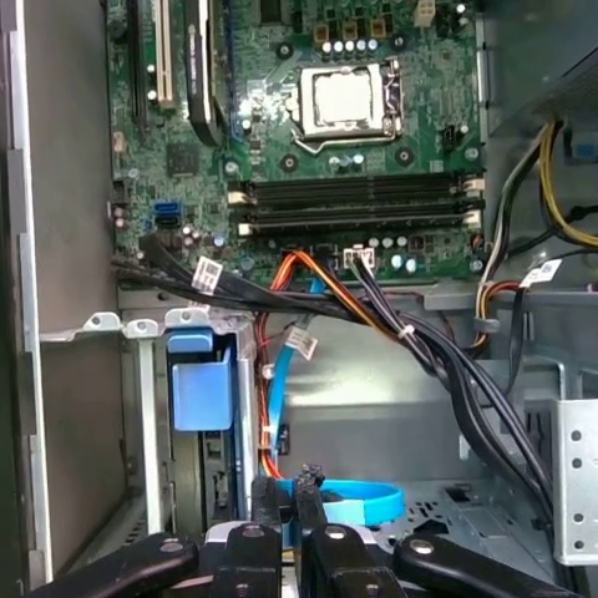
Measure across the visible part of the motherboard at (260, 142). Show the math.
Real size ≈ 24.4 cm
Edge pixels: (111, 142), (480, 142)
Size in pixels = 480 − 111 = 369 px
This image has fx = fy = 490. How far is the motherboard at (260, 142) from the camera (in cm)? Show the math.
Depth = focal length × real size / size in pixels = 490 × 24.4 / 369 = 32.4 cm
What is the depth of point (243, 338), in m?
0.221
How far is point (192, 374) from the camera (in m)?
0.192
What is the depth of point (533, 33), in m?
0.263
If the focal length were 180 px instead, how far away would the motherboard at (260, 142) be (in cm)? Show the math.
Depth = focal length × real size / size in pixels = 180 × 24.4 / 369 = 11.9 cm
